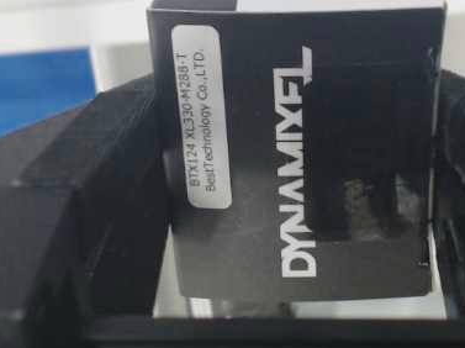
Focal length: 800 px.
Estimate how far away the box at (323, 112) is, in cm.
12.3
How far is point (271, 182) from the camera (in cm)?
12.7
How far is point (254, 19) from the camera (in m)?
0.11
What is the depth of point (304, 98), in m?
0.12
